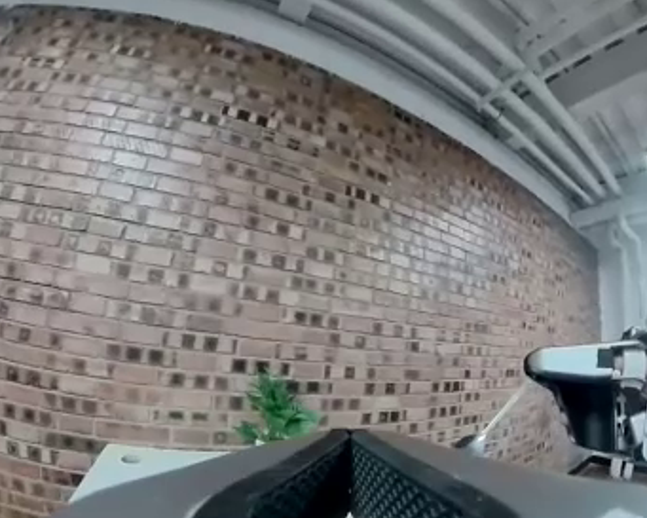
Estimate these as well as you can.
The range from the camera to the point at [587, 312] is 202.9 cm.
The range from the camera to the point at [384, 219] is 121.4 cm.
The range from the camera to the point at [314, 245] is 105.8 cm.
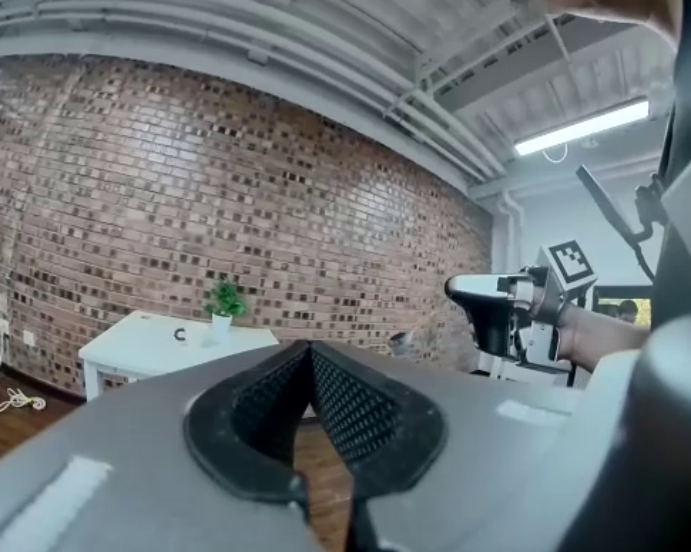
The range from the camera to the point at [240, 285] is 117.3 cm.
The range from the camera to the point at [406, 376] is 8.4 cm.
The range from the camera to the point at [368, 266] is 167.4 cm.
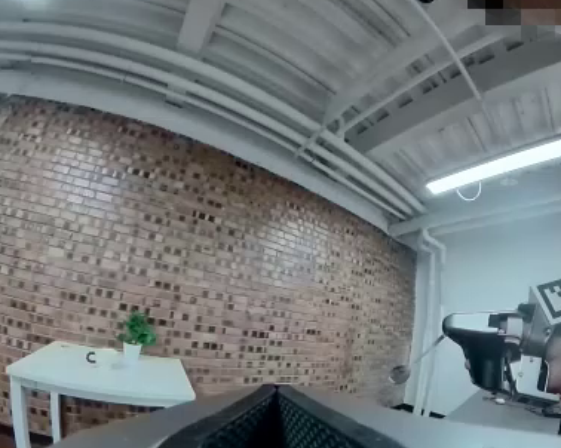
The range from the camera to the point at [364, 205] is 262.5 cm.
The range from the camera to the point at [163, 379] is 82.8 cm.
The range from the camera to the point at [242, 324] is 150.1 cm.
